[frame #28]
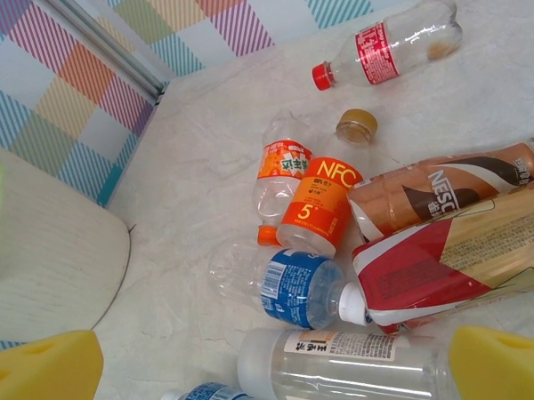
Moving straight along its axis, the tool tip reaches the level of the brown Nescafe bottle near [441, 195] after 17.2 cm.
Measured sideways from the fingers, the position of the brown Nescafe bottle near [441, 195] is 12.7 cm right.
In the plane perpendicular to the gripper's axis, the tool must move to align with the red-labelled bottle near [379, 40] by 11.4 cm right and 7.6 cm up.
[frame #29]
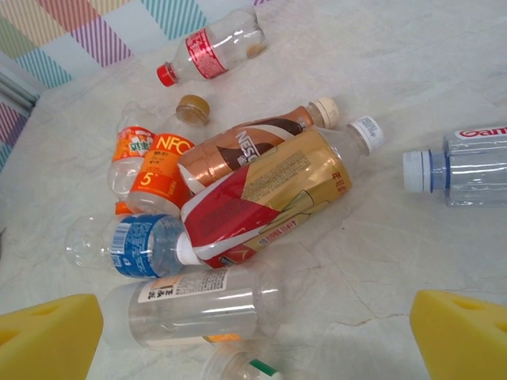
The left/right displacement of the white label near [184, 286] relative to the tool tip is 5.5 cm left.
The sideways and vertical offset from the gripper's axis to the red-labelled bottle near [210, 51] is 5.5 cm left and 5.7 cm up.
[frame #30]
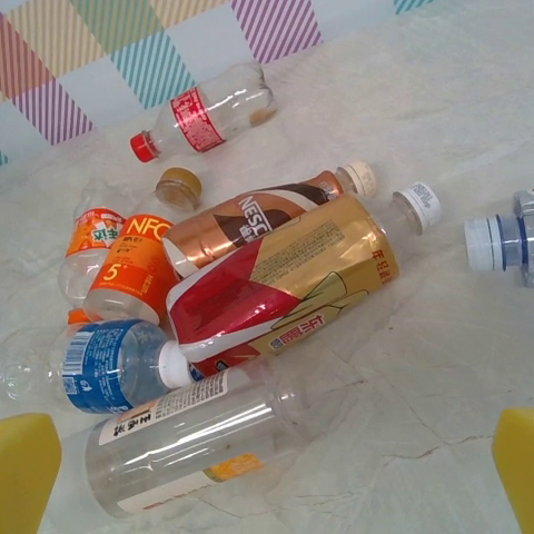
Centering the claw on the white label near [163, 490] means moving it 5.7 cm left and 13.7 cm down.
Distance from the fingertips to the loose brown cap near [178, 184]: 33.7 cm.
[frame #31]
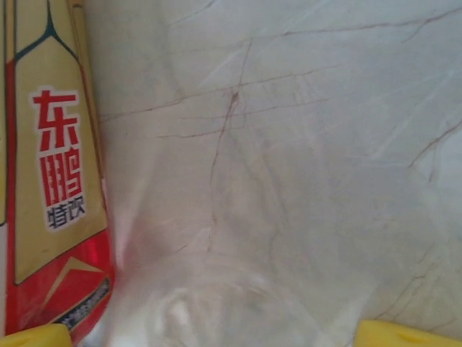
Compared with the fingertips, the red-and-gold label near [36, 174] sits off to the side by 4.4 cm left.
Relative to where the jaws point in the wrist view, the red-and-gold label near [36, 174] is 4.3 cm up.
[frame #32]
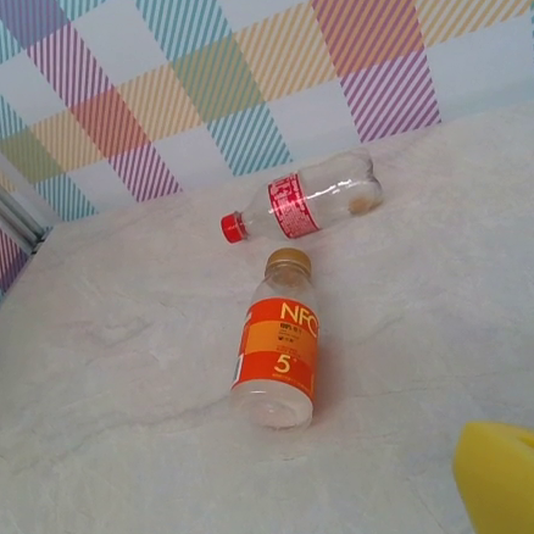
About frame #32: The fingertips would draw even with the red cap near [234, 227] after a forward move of 39.5 cm.
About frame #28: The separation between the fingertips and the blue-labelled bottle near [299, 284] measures 18.7 cm.
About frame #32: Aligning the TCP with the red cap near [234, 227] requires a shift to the right.
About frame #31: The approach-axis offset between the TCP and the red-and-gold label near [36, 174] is 1.2 cm.
